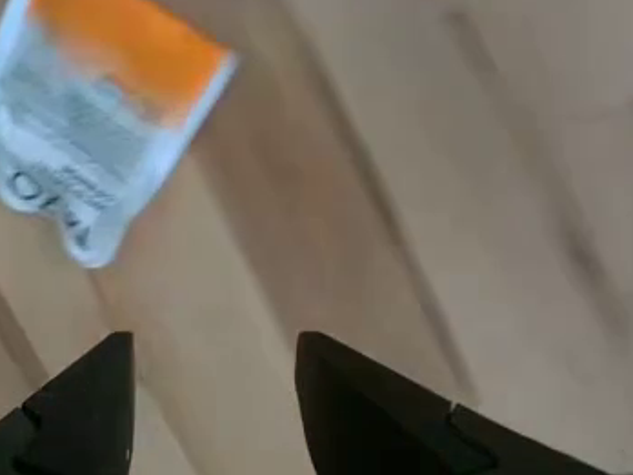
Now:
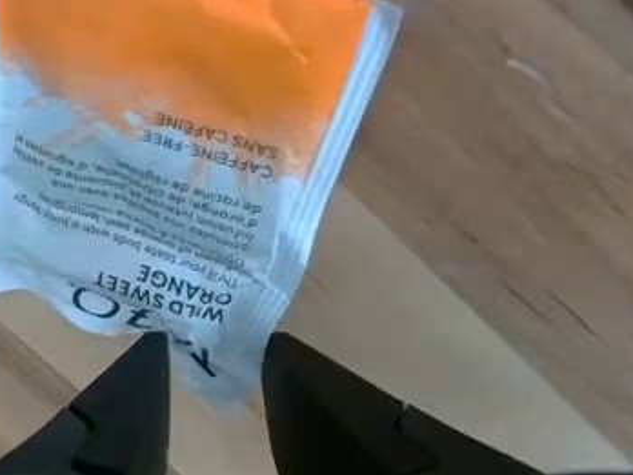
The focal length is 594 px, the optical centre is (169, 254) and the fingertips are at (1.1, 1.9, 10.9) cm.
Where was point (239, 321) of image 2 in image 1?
[114, 214]
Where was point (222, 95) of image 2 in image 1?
[144, 75]
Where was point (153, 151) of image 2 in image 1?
[97, 94]
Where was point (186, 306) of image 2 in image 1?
[84, 197]
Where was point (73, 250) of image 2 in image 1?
[26, 145]
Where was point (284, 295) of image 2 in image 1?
[142, 202]
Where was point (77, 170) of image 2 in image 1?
[47, 93]
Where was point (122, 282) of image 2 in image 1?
[49, 174]
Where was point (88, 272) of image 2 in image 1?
[30, 161]
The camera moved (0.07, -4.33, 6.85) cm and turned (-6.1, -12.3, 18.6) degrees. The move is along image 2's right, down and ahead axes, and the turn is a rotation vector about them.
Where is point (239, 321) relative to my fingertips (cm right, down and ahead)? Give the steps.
Same point in image 1: (114, 214)
Lens distortion: small
Without the rotation = (114, 214) rotated by (6.1, 12.3, -18.6) degrees = (220, 150)
Shift in y = 150 - 321 = -171 px
Pixels from centre = 150 - 254 = -104 px
Depth = (focal length · move down - pixels from centre · move ahead) / shift = (594 · (-4.33) - (-104) · 6.85) / (-171) = (-2572.02 - (-712.4)) / (-171) = -1859.62 / (-171) = 10.9 cm
Right of the camera = (x - centre x) · depth / focal length = (239 - 169) · 10.9 / 594 = 1.3 cm
Down from the camera = (y - centre y) · depth / focal length = (321 - 254) · 10.9 / 594 = 1.2 cm
Offset = (right, down, depth) - fingertips = (1.3, 1.2, 10.9) - (1.1, 1.9, 10.9) = (0.2, -0.7, 0.0) cm
Between the fingers? yes
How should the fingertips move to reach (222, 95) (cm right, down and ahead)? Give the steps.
Same point in image 1: (144, 75)
Lens distortion: small
Without the rotation = (144, 75) rotated by (6.1, 12.3, -18.6) degrees = (203, 1)
Shift in y = 1 - 95 = -94 px
Pixels from centre = 1 - 254 = -253 px
Depth = (focal length · move down - pixels from centre · move ahead) / shift = (594 · (-4.33) - (-253) · 6.85) / (-94) = (-2572.02 - (-1733.05)) / (-94) = -838.97 / (-94) = 8.9 cm
Right of the camera = (x - centre x) · depth / focal length = (222 - 169) · 8.9 / 594 = 0.8 cm
Down from the camera = (y - centre y) · depth / focal length = (95 - 254) · 8.9 / 594 = -2.4 cm
Offset = (right, down, depth) - fingertips = (0.8, -2.4, 8.9) - (1.1, 1.9, 10.9) = (-0.3, -4.3, -2.0) cm
Between the fingers? no
